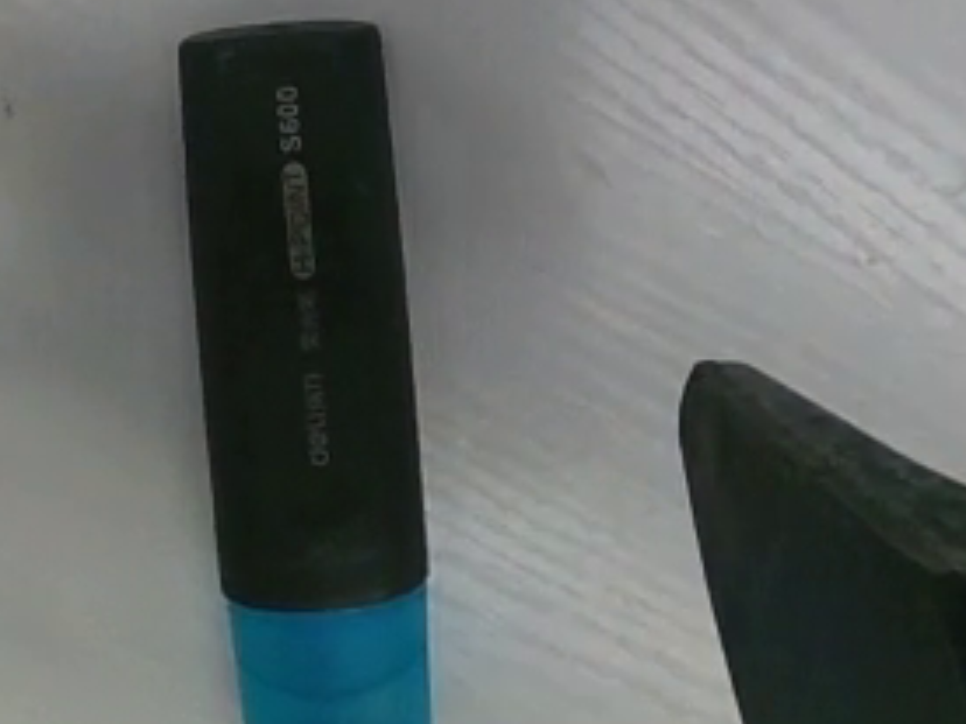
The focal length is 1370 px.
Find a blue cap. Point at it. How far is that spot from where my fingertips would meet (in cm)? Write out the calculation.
Where the fingertips would meet: at (309, 385), depth ≈ 14.9 cm
Blue cap: at (334, 687), depth ≈ 17.8 cm
Ahead = object depth − fingertip depth = 17.8 − 14.9 = 2.9 cm
Right of the fingertips ≈ 0.2 cm
Down from the fingertips ≈ 4.2 cm
Straight-line distance = √(ahead² + right² + down²) = √(2.9² + 0.2² + 4.2²) = 5.1 cm
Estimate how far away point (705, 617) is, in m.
0.194
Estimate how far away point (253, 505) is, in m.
0.170
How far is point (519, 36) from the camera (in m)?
0.168
